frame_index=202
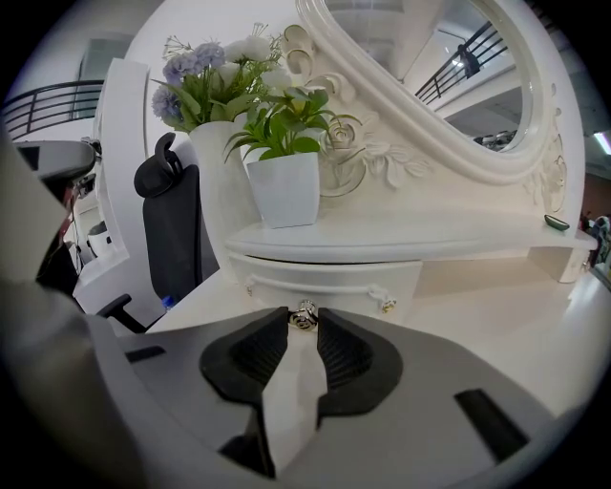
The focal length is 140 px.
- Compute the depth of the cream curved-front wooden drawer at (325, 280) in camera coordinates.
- The camera is 11.6 centimetres from the cream curved-front wooden drawer at (325, 280).
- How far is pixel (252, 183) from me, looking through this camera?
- Roughly 12.4 centimetres.
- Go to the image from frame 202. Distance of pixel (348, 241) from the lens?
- 10.1 centimetres, roughly.
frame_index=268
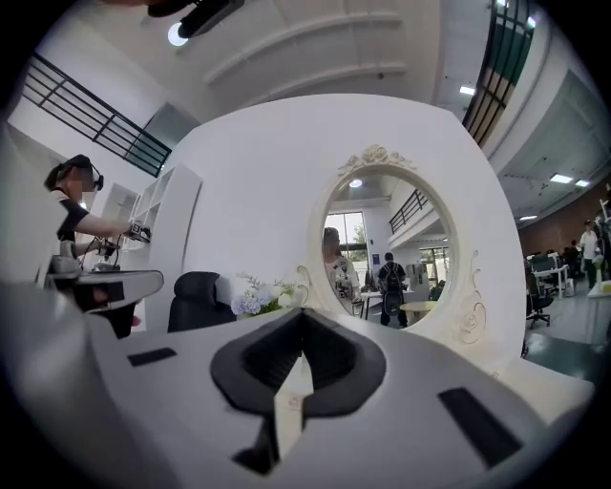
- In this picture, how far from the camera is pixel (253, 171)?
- Maybe 78.2 centimetres.
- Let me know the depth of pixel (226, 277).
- About 65.7 centimetres from the camera.
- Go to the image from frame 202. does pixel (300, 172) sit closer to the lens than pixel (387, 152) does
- yes
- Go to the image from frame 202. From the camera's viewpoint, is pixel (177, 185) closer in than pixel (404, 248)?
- no
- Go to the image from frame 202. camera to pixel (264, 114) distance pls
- Depth: 10.5 centimetres.
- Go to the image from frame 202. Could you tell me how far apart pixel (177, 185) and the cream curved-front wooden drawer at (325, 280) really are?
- It's about 48.9 centimetres.
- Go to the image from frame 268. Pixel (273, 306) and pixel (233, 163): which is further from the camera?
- It's pixel (233, 163).
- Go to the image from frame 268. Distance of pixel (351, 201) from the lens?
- 52.8 centimetres, roughly.
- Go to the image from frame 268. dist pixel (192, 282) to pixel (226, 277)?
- Best guess: 19.9 centimetres.
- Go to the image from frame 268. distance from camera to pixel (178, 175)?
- Around 82.5 centimetres.
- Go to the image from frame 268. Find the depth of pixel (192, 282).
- Roughly 62.0 centimetres from the viewpoint.
